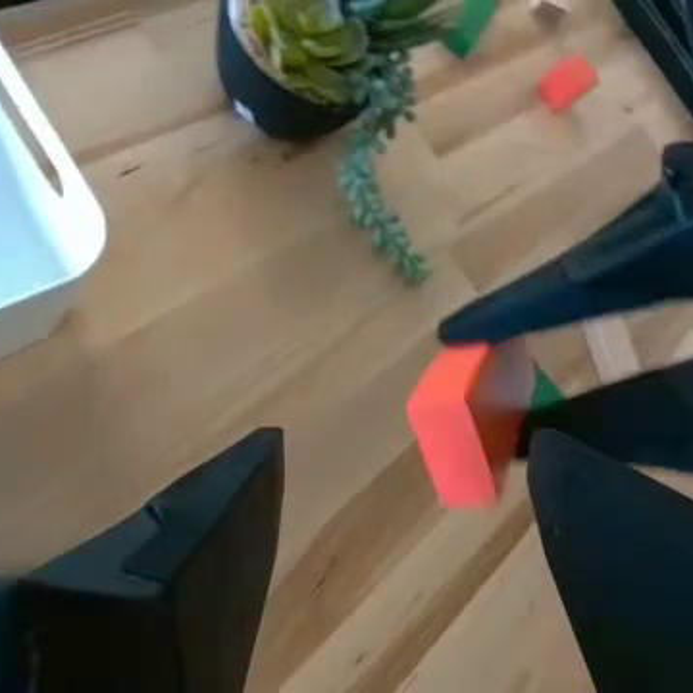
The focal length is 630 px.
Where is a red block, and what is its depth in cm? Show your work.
Location: (568, 83)
Edge pixels: (546, 103), (588, 61)
Apparent size = √((588 - 546)² + (103 - 61)²) = 59 px
Actual size ≈ 4.9 cm
Distance from the camera = focal length × actual size / apparent size = 630 × 4.9 / 59 = 52.3 cm
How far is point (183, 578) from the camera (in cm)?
6.1
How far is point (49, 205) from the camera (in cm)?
27.0
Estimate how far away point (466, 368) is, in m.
0.15
